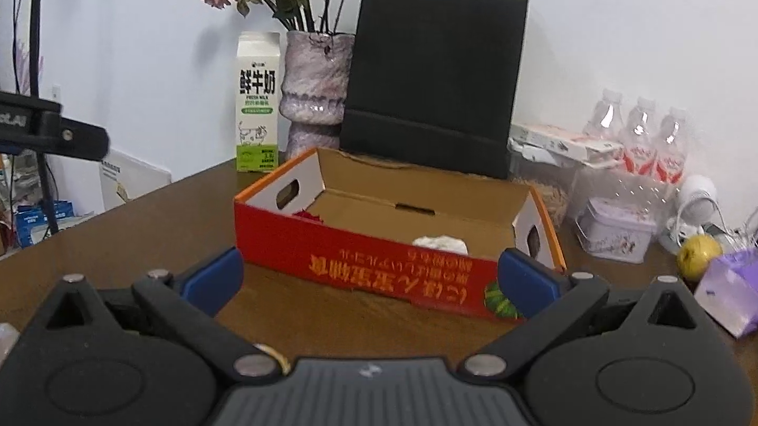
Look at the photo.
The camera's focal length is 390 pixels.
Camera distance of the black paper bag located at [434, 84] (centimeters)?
Maybe 55 centimeters.
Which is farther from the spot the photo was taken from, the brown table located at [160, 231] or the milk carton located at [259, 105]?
The milk carton lies farther out.
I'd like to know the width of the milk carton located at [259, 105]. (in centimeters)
7 centimeters wide.
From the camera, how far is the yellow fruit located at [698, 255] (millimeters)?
The depth is 387 millimeters.
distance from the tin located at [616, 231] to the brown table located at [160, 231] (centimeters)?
They're about 61 centimeters apart.
